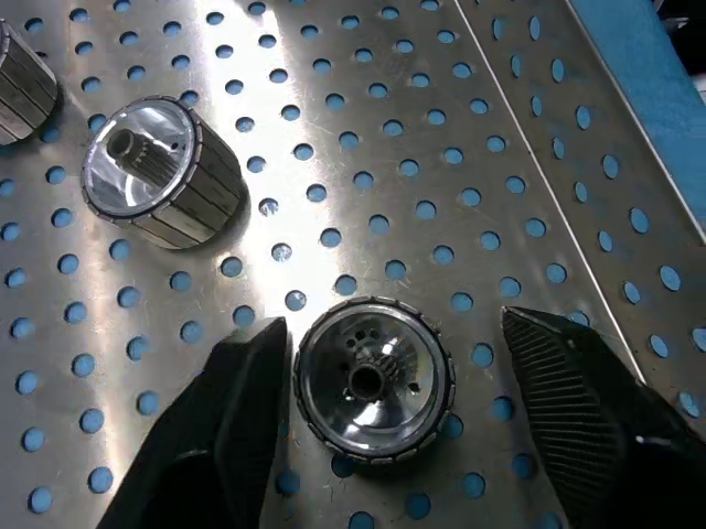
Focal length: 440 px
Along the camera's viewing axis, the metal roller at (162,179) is 10.7 centimetres out.
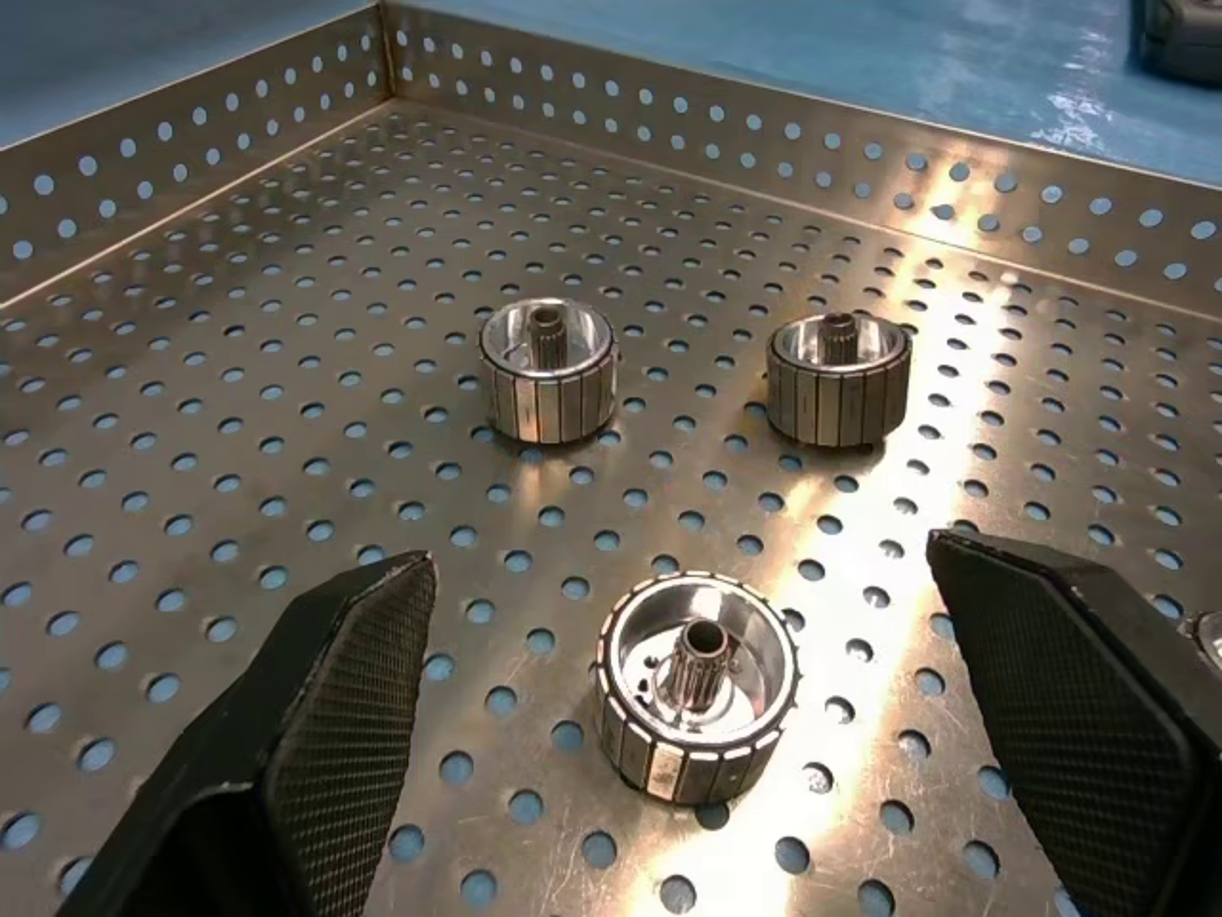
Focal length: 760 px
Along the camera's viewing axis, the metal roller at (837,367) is 21.5 centimetres out.
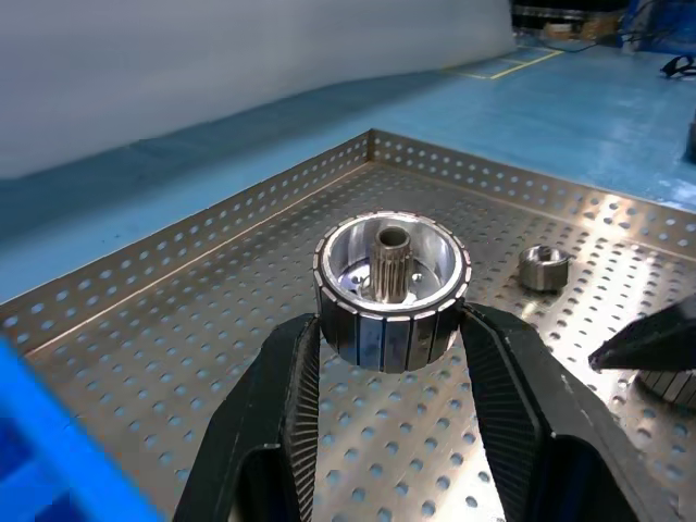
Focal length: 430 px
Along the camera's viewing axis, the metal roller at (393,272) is 9.6 centimetres out.
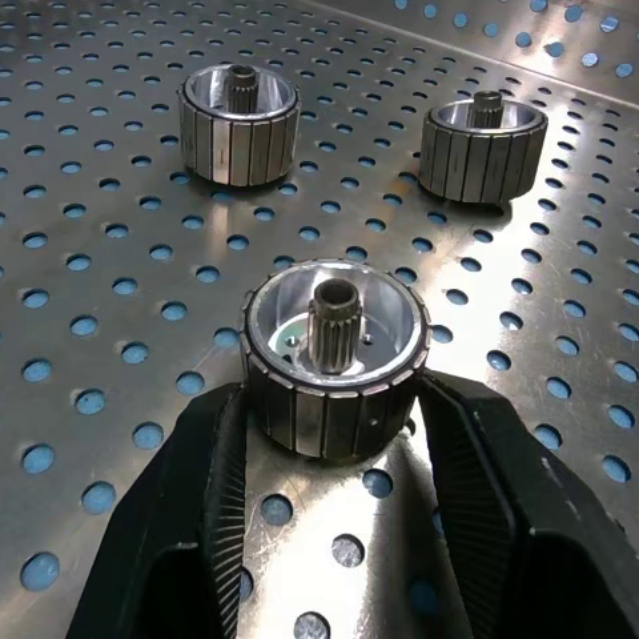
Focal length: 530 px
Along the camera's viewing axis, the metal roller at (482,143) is 16.3 centimetres out.
